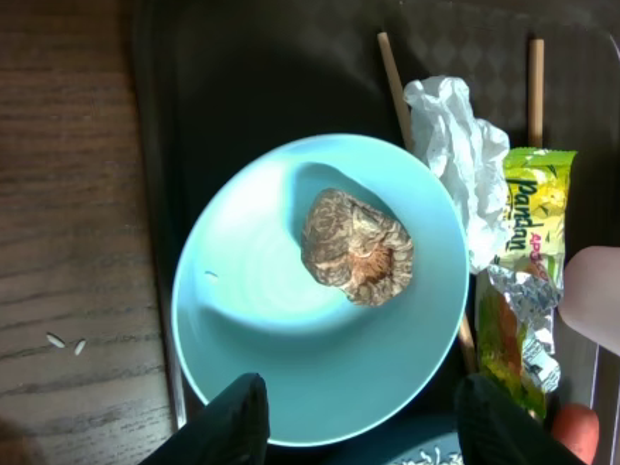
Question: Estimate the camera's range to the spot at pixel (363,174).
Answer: About 19.9 cm.

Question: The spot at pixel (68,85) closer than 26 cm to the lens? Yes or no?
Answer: Yes.

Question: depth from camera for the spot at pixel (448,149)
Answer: About 17.0 cm.

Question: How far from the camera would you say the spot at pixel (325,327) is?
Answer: About 22.2 cm.

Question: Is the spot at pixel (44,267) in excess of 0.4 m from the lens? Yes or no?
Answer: No.

